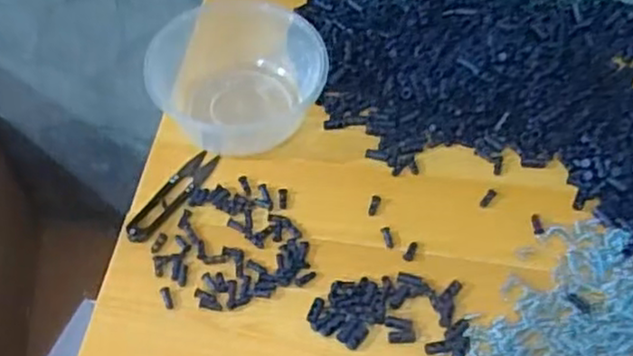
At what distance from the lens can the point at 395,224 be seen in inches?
21.46

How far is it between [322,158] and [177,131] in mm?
125

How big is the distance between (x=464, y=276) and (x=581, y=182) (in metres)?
0.129

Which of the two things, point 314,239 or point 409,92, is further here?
point 409,92

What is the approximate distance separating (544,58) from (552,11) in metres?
0.086

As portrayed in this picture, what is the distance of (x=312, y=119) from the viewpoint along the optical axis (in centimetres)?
61.0

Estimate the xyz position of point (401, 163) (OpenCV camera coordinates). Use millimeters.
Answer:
(67, -11, 582)

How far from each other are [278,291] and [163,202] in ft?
0.396

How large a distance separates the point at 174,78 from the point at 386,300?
0.845 ft

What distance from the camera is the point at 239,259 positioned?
0.524 m

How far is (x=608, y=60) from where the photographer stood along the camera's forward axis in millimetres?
650

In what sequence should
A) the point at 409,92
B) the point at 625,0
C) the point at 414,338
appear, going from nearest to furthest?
the point at 414,338 → the point at 409,92 → the point at 625,0

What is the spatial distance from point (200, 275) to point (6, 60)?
0.521 metres

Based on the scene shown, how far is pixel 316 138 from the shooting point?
60.0 centimetres

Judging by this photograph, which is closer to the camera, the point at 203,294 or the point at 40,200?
the point at 203,294

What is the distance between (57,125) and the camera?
3.174 feet

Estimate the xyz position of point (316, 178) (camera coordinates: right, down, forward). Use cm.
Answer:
(-0.1, 0.1, 57.2)

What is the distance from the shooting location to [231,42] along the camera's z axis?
2.022ft

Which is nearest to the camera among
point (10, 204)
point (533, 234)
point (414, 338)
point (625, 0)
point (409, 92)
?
point (414, 338)

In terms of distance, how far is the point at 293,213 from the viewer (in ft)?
1.805

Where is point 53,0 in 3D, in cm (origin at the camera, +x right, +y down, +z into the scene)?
(-29.6, -20.0, 79.9)

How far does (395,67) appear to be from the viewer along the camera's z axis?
63.1cm
